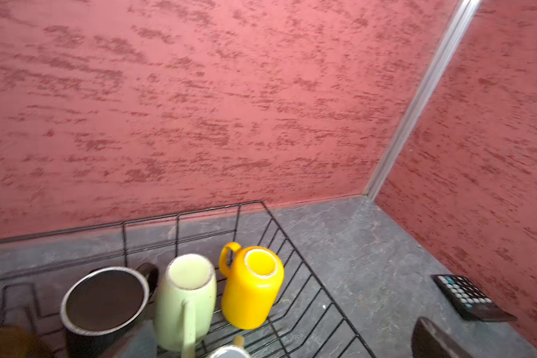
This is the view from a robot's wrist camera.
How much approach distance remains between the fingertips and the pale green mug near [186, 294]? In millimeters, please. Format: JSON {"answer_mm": 161}
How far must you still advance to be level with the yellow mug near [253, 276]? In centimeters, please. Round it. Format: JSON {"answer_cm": 21}
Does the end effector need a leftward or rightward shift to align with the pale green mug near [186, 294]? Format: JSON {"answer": "left"}
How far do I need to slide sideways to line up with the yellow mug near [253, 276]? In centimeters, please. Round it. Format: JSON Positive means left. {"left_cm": 4}
